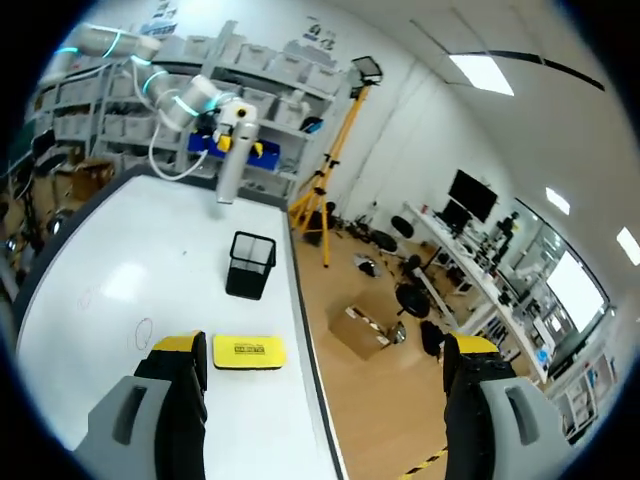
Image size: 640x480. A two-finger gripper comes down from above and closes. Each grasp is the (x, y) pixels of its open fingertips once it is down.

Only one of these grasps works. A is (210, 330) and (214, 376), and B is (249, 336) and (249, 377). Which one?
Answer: B

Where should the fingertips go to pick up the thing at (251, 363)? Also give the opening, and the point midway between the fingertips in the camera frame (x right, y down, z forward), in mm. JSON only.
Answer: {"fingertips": [[236, 333], [264, 378]], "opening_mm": 87, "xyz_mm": [-117, 171, 278]}

